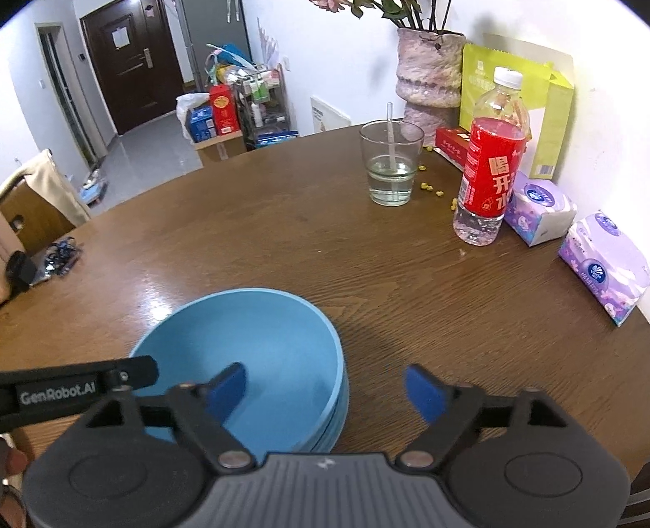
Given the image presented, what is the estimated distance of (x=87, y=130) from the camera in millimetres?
2830

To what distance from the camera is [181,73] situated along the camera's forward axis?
353.2cm

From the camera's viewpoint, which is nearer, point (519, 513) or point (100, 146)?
point (519, 513)

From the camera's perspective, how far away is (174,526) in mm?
32

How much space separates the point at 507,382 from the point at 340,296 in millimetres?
203

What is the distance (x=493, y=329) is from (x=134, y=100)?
501.6cm

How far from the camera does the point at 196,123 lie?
1.669 metres

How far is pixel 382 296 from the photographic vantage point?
33.7 cm

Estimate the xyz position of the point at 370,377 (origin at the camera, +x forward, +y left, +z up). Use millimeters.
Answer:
(274, -43, -105)

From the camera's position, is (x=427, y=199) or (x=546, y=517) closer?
(x=546, y=517)

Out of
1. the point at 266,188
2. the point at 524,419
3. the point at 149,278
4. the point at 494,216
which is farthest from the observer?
the point at 266,188

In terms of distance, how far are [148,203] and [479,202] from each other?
0.575 metres

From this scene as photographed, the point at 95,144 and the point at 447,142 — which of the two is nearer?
the point at 447,142

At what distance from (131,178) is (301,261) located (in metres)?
2.904

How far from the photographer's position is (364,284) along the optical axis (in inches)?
13.79

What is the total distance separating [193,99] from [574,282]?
2311 mm

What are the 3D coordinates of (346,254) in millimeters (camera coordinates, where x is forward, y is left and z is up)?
(385, -27, 11)

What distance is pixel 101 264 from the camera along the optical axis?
43.7 cm

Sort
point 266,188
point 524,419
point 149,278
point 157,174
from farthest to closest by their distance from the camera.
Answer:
point 157,174, point 266,188, point 149,278, point 524,419

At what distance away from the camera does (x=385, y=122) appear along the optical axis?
1.354 ft

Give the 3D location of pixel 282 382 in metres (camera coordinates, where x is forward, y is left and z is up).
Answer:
(0.205, 0.030, -0.082)

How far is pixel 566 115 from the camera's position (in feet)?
0.976

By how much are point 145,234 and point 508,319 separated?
554mm
